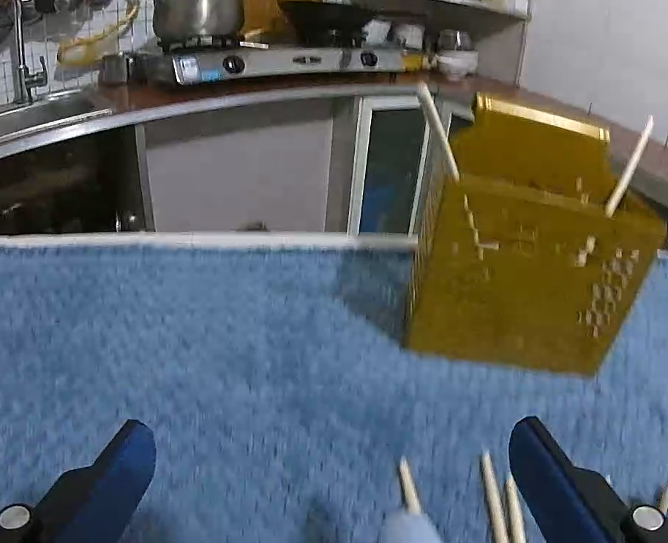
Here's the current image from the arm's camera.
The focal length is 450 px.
Input: Less than 79 centimetres between the lens and point (x=487, y=43)? True or false?
Output: False.
Input: How far is point (x=652, y=326) from where the picture was taken in cm? A rough figure will do.
Output: Approx. 36 centimetres.
Input: How far off is point (x=134, y=204) from whoever took this picture in cm? A rough figure will do.
Output: Approx. 97 centimetres.
Input: Next, the distance between point (x=278, y=252) and point (x=216, y=257). Use cm. A rough figure will do.
Output: Approx. 5 centimetres.
Input: What distance separates point (x=216, y=257) from the camera in cm? A rough figure will do.
Output: Approx. 39 centimetres.
Input: What depth would a depth sensor at the camera report for point (x=586, y=461) in cm? A rough figure will do.
Output: Approx. 23 centimetres.
